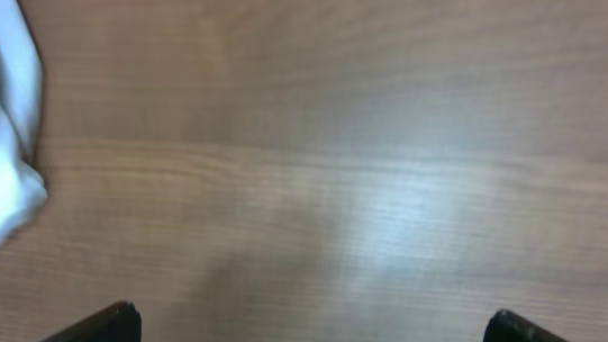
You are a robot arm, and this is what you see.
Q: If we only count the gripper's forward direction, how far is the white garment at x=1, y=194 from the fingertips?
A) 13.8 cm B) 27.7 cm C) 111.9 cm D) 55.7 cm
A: A) 13.8 cm
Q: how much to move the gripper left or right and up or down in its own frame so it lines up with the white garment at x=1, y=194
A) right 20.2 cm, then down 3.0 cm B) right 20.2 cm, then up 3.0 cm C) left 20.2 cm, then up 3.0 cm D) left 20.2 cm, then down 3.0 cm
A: D) left 20.2 cm, then down 3.0 cm
